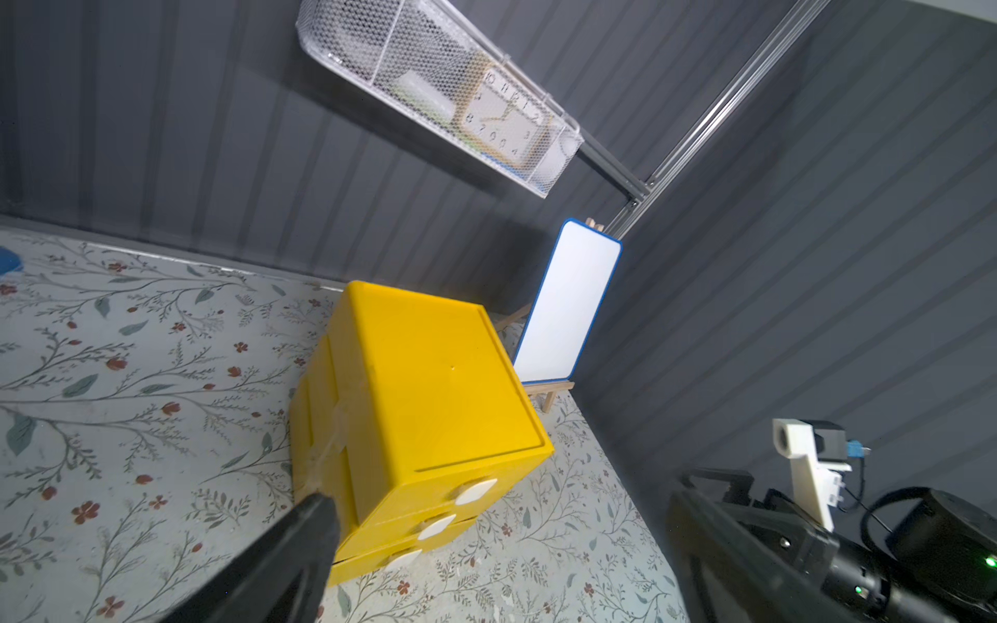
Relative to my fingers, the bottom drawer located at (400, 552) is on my left.
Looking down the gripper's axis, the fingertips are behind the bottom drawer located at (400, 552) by 16cm.
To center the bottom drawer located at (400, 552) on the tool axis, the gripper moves 11cm left and 30cm down.
